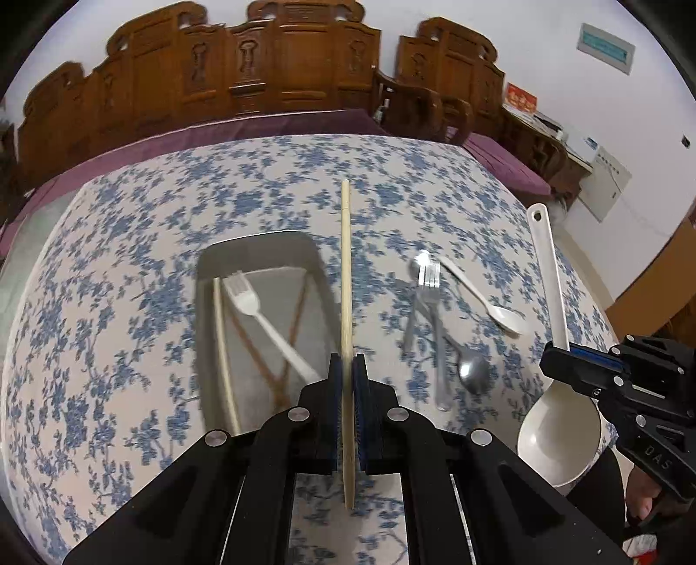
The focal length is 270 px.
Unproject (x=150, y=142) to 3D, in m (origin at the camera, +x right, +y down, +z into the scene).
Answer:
(-0.812, -0.633, 0.738)

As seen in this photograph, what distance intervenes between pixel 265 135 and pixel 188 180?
0.514 meters

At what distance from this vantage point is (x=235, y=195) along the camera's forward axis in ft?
1.233

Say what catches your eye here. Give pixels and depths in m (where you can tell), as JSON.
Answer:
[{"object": "white plastic fork", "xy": [247, 299], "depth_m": 0.265}, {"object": "small white plastic spoon", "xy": [505, 318], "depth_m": 0.292}, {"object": "big white plastic ladle", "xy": [558, 439]}, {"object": "white tablecloth", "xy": [130, 270], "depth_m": 0.269}, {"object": "metal spoon", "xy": [471, 370], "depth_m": 0.256}, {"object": "pale wooden chopstick", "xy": [224, 347], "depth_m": 0.233}]

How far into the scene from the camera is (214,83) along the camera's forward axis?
76.7 cm

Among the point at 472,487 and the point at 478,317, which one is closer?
the point at 472,487

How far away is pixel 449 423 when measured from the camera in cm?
22.3

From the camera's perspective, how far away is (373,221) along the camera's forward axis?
1.232 ft

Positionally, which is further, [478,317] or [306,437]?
[478,317]

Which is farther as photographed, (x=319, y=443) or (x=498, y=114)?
(x=498, y=114)

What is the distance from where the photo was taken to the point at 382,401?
8.7 centimetres

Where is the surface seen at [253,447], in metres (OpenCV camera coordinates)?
(-0.026, 0.042, 0.063)

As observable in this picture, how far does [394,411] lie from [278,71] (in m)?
1.291

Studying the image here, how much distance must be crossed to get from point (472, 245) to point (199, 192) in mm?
453

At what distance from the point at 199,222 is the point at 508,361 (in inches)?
17.67

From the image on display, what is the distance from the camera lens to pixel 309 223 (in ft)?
1.164

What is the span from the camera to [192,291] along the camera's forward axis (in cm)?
26.8

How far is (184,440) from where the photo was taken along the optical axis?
179 mm
